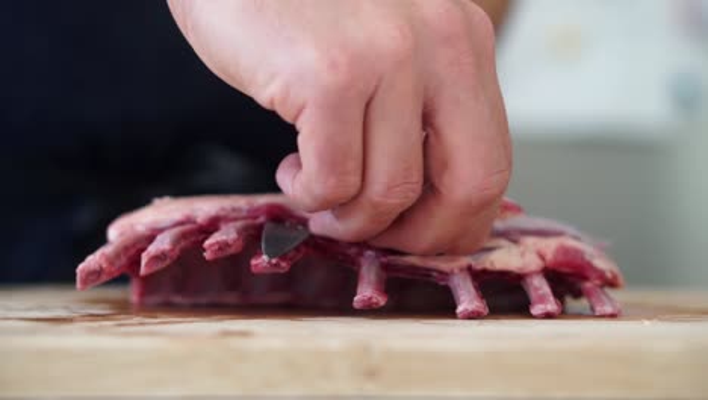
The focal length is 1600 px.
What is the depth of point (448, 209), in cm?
51.4
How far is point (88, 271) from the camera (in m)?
0.542
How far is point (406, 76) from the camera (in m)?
0.482
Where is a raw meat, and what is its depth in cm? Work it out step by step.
Pixel: (336, 267)
Opposite edges: (86, 258), (617, 276)
Span in the image = sqrt((617 - 86)^2 + (276 - 258)^2) = 531 px
Actual span: about 18.8 cm
Depth = focal length * actual span / span in the image = 1600 * 18.8 / 531 = 56.6 cm
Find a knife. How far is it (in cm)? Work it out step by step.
Pixel: (282, 238)
Opposite edges: (260, 244), (307, 231)
Span in the image = sqrt((307 - 260)^2 + (244 - 231)^2) = 49 px
Actual span: about 1.6 cm
Depth = focal length * actual span / span in the image = 1600 * 1.6 / 49 = 52.2 cm
